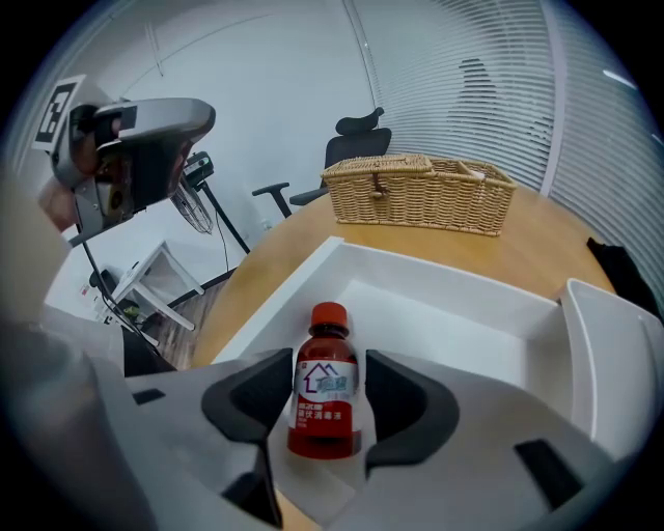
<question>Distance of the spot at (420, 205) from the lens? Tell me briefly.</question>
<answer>The estimated depth of the spot at (420, 205) from the camera is 20.7cm.</answer>
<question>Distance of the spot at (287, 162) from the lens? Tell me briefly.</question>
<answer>The estimated depth of the spot at (287, 162) from the camera is 103.9cm.</answer>
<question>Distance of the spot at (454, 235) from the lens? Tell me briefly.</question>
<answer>The estimated depth of the spot at (454, 235) from the camera is 20.2cm.</answer>
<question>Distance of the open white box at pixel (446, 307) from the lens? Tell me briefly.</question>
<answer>The estimated depth of the open white box at pixel (446, 307) from the camera is 11.7cm.</answer>
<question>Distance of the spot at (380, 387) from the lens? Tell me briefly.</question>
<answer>The estimated depth of the spot at (380, 387) from the camera is 7.9cm.</answer>
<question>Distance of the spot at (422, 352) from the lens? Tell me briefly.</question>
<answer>The estimated depth of the spot at (422, 352) from the camera is 10.8cm.</answer>
